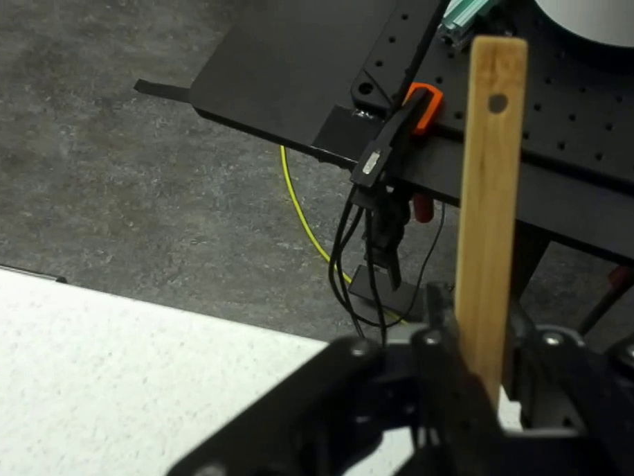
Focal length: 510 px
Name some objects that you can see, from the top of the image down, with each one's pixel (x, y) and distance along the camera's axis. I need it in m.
black perforated metal plate: [378, 86]; 0.388 m
black orange clamp: [390, 210]; 0.397 m

